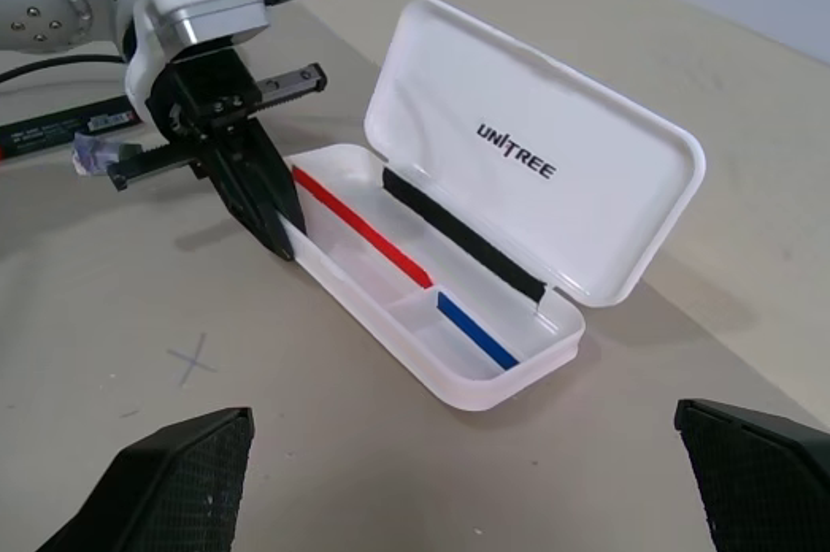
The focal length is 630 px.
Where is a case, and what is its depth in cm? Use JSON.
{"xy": [545, 162], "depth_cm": 29.5}
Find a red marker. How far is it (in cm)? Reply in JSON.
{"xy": [51, 130], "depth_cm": 37.3}
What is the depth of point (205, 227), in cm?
33.8
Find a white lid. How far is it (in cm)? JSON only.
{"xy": [599, 178], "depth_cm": 27.7}
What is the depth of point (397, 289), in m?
0.320
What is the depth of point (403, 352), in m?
0.280
